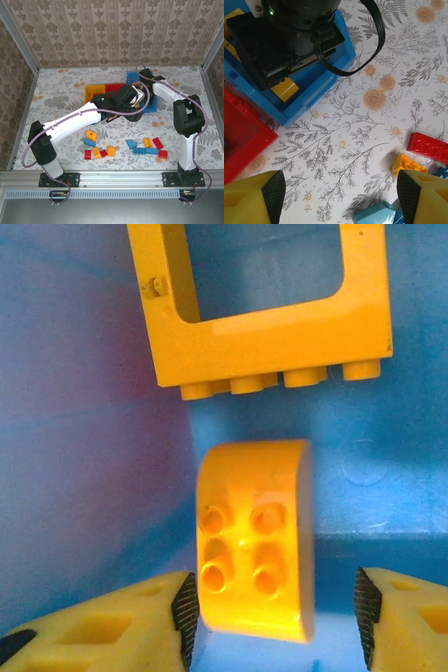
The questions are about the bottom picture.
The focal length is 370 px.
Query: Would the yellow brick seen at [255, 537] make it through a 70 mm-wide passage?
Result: Yep
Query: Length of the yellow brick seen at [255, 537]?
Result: About 2.4 in
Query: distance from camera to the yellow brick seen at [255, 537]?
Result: About 4.4 in
